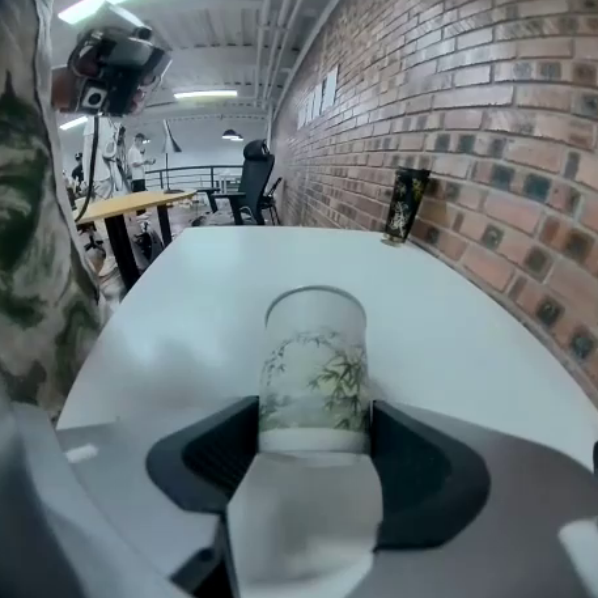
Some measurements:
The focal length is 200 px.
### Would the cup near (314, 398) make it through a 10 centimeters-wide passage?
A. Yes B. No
A

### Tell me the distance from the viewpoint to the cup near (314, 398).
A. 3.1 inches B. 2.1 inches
A

